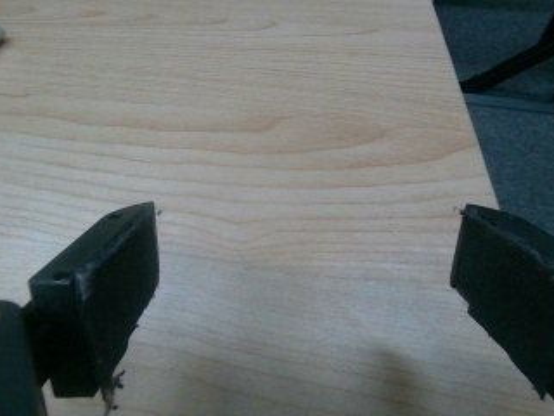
### Looking at this photo, what's the depth of the spot at pixel column 0, row 52, in millimetres? Answer in JSON.
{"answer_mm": 219}

### Quick one: how much further out is the spot at pixel column 224, row 240 than the spot at pixel column 241, row 335, in millimetres? Answer in JSON.
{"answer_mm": 23}

### Please identify which of the spot at pixel column 116, row 186 and the spot at pixel column 61, row 326 is nearest the camera. Answer in JSON.
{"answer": "spot at pixel column 61, row 326"}

### What depth does the camera see the spot at pixel column 381, row 80 at, in millimetres? Answer in JSON.
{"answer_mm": 212}

### I want to know how far the spot at pixel column 291, row 39 is from the camera. Use millimetres. Answer in JSON.
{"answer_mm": 239}

### what is distance between the spot at pixel column 291, row 39 and the spot at pixel column 224, row 240
Use millimetres. Answer in JSON.
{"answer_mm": 156}

